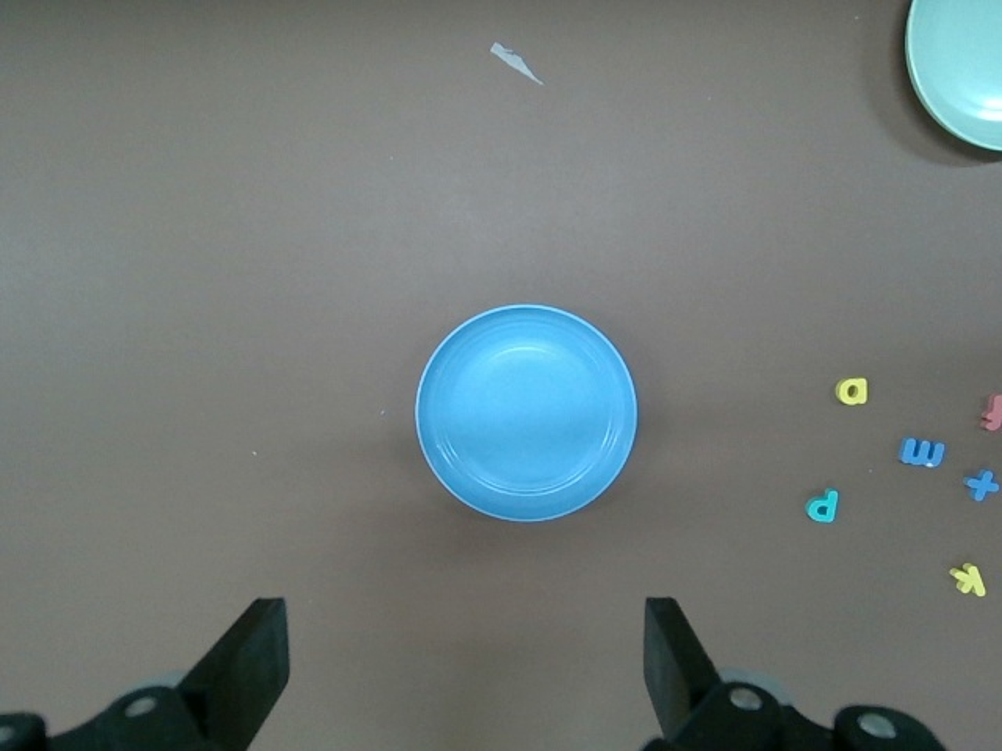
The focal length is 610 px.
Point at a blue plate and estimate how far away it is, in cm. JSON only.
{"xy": [526, 398], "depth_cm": 55.7}
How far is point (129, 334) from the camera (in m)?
0.562
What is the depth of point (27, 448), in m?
0.578
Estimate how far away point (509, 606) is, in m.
0.591
